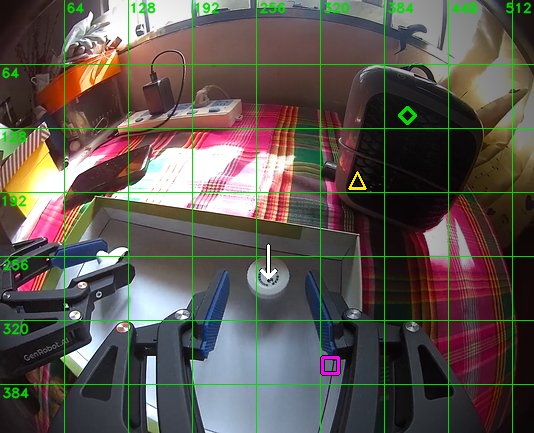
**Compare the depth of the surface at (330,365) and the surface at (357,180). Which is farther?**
the surface at (357,180)

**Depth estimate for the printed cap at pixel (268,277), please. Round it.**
approximately 12 centimeters

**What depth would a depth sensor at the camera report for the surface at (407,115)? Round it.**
approximately 10 centimeters

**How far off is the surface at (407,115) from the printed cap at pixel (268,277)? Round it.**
approximately 14 centimeters

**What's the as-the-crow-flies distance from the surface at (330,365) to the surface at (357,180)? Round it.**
approximately 14 centimeters

